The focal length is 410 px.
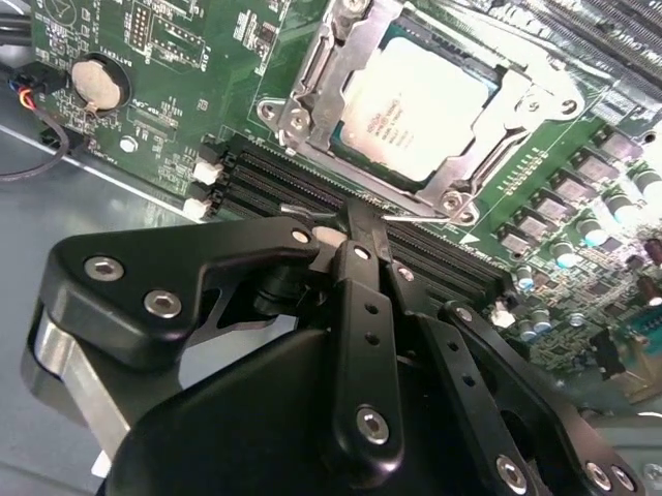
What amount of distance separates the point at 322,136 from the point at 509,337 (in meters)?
0.152

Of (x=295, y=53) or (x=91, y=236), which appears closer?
(x=91, y=236)

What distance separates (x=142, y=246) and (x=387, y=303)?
57mm

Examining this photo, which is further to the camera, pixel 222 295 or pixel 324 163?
pixel 324 163

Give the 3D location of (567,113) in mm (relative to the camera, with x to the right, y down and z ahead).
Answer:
(85, -47, 145)

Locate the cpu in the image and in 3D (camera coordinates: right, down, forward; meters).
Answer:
[414,98], at (0.030, -0.051, 0.144)

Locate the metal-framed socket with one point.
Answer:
(311, 98)

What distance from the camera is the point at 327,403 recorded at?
0.224 ft

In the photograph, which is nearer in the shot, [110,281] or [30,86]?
[110,281]

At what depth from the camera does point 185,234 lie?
0.302 feet

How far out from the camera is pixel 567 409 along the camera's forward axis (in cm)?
9.7

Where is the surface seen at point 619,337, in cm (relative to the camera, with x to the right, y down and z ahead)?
(14.7, 4.7, 20.5)

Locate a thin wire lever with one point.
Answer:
(412,218)

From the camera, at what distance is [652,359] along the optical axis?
195 millimetres

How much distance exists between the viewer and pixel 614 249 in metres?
0.176

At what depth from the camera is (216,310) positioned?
9.8cm

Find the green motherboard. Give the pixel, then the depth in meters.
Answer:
(167, 93), 0.168 meters

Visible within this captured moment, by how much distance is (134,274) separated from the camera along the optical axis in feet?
0.246

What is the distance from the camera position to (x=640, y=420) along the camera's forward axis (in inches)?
7.17

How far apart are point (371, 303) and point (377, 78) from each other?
0.278 ft

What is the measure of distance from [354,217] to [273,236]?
0.045m
